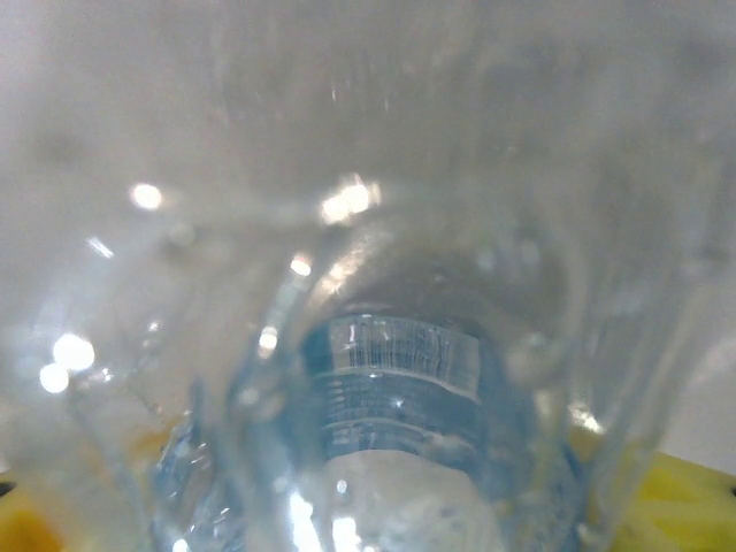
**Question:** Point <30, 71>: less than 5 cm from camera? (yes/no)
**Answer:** no

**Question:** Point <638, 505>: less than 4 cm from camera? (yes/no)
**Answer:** no

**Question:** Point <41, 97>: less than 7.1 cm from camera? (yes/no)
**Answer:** no

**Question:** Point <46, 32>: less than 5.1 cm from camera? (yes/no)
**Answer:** no

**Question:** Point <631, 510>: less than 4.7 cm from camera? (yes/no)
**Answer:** no

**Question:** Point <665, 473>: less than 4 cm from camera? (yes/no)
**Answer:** no

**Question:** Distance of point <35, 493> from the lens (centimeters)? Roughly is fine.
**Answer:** about 6 cm

